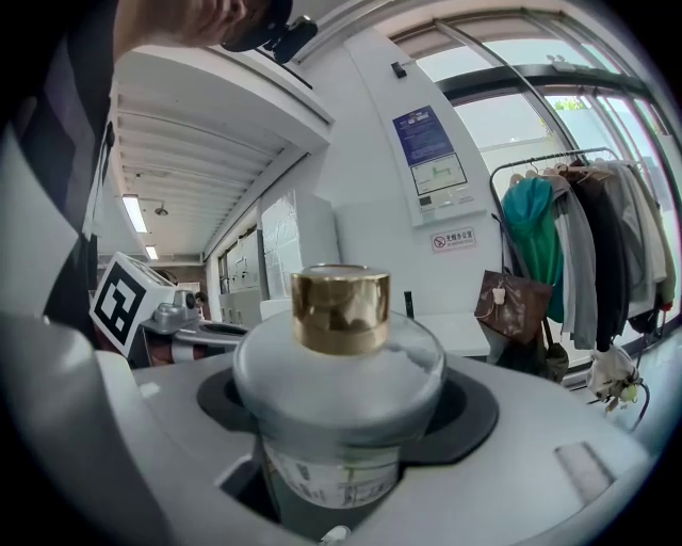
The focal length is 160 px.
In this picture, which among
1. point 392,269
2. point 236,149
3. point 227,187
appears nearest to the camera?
point 392,269

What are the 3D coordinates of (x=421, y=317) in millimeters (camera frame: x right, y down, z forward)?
(453, 276, 863)

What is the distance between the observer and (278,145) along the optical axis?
4.698 ft

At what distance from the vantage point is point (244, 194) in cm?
205.8

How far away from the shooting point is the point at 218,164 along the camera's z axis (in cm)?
141.3

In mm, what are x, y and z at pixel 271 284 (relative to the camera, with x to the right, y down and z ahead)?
(-505, 101, 1069)

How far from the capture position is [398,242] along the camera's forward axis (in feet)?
3.213

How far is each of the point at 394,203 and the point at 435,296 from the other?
2.078 feet

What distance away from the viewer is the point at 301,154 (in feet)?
4.623

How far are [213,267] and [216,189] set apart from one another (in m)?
2.609

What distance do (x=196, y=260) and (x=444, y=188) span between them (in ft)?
18.161

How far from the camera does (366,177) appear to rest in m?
1.075

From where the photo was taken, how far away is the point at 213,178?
1578 millimetres

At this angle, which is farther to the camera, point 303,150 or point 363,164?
point 303,150

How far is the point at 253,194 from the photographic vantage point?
1909 millimetres

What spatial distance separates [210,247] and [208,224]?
0.932 m

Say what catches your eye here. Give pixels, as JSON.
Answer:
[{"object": "bottle", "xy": [338, 401]}]

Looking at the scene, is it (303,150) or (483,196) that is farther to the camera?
(303,150)
